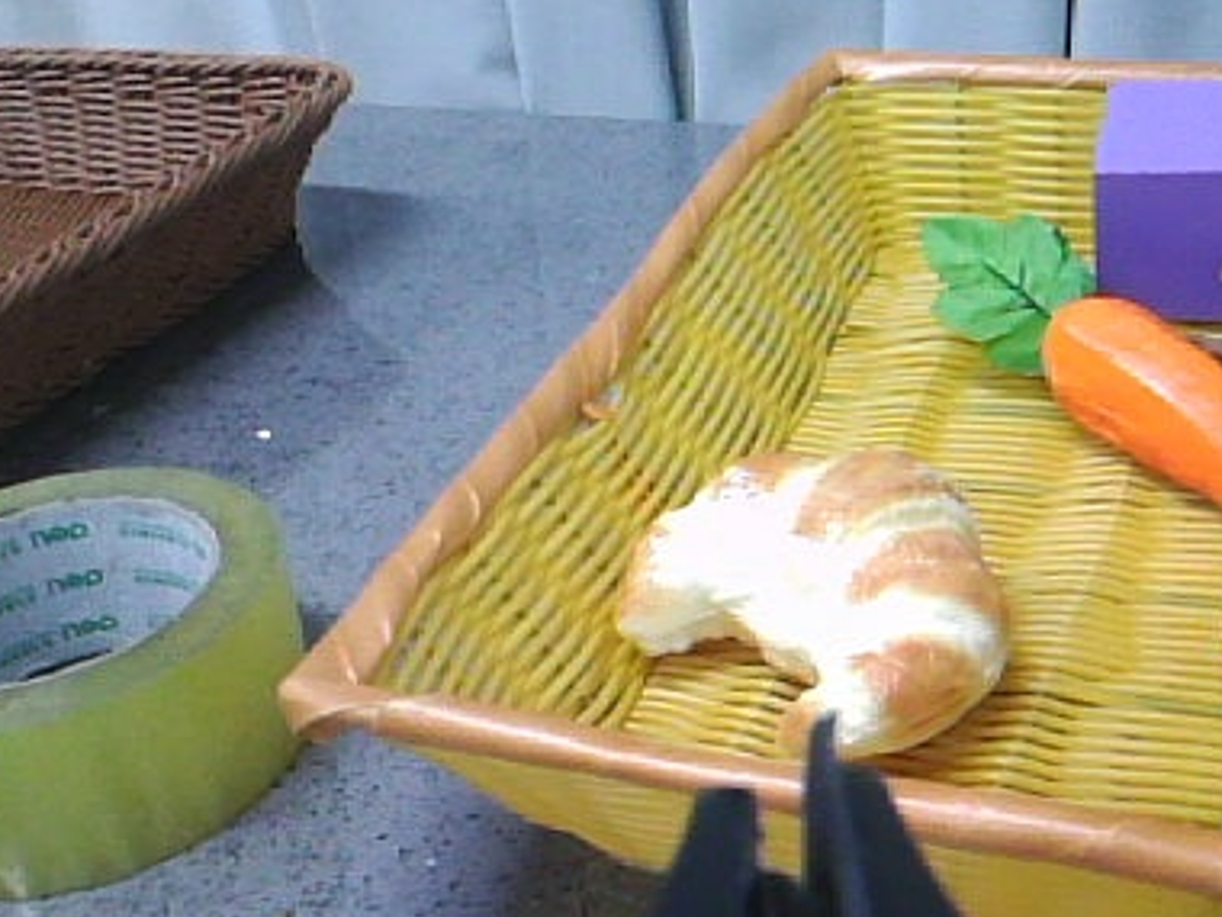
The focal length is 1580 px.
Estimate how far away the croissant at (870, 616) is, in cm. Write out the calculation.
True size ≈ 8.8 cm
Opposite edges: (699, 493), (981, 696)
Size in pixels = sqrt((981 - 699)^2 + (696 - 493)^2) = 347 px
Depth = focal length * true size / size in pixels = 1580 * 8.8 / 347 = 40.1 cm
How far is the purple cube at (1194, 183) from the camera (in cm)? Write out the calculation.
True size ≈ 8.4 cm
Opposite edges: (1194, 78), (1194, 320)
Size in pixels = 320 - 78 = 242 px
Depth = focal length * true size / size in pixels = 1580 * 8.4 / 242 = 54.8 cm
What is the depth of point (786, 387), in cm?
51.1
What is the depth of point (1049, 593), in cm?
42.3
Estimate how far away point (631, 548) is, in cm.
41.7
